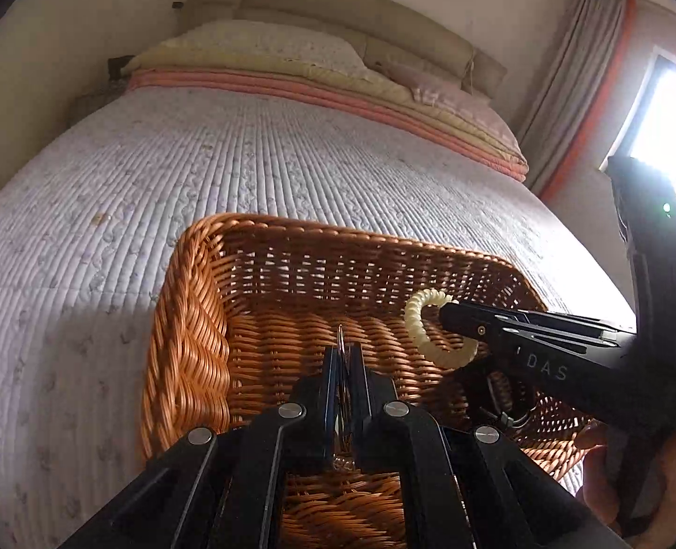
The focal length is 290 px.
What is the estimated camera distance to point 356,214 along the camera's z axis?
0.34 m

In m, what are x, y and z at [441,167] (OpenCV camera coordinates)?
(0.278, -0.291, 0.709)

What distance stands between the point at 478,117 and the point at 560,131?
0.98 meters

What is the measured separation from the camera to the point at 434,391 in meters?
0.17

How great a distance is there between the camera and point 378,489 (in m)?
0.12

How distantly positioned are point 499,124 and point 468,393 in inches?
55.83

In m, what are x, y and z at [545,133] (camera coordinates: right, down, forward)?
(1.443, -1.008, 1.465)

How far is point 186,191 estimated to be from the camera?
0.27 m

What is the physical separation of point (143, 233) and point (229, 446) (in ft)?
0.72

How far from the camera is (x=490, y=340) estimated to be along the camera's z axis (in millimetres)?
132

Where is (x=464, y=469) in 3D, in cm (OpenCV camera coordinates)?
(3.4, 5.3, 6.0)

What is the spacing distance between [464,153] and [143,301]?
3.989 feet

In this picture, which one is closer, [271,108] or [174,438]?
[174,438]

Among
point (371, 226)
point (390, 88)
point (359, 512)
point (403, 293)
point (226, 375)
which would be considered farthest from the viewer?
point (390, 88)

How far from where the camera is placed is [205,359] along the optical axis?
122 millimetres

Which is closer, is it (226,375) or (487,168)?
(226,375)

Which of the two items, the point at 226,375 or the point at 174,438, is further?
the point at 226,375

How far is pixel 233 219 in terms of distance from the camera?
0.16 metres

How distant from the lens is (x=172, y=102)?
0.51m

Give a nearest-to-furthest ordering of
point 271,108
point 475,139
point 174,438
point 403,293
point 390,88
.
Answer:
point 174,438
point 403,293
point 271,108
point 390,88
point 475,139

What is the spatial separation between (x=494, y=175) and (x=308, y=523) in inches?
48.29

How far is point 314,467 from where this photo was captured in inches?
2.58

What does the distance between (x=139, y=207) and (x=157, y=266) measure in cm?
9.2
